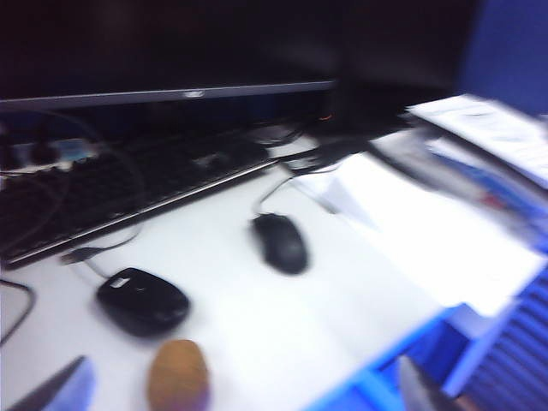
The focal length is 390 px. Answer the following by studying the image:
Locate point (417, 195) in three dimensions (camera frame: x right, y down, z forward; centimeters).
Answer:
(24.9, -2.0, 71.3)

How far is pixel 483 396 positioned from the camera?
1.133 meters

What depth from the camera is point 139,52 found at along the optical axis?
53.7 centimetres

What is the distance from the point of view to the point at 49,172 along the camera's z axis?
1.754 feet

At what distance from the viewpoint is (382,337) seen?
0.435 m

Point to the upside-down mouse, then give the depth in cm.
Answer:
(143, 301), 38.3 cm

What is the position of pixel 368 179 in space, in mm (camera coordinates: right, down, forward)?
(167, -52, 741)

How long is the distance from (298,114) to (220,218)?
1.562 feet

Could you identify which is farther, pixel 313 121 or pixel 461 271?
pixel 313 121

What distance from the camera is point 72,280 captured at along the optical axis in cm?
44.3

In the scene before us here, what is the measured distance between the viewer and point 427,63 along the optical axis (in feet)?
2.907

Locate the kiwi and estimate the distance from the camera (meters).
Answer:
[178,386], 0.302 meters

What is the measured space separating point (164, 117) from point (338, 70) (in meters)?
0.348

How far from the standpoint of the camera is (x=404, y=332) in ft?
1.460

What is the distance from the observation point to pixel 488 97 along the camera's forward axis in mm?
912

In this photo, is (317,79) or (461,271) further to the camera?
(317,79)

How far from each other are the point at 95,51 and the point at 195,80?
0.486ft

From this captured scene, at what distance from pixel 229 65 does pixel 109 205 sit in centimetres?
29.2

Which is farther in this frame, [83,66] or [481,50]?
[481,50]
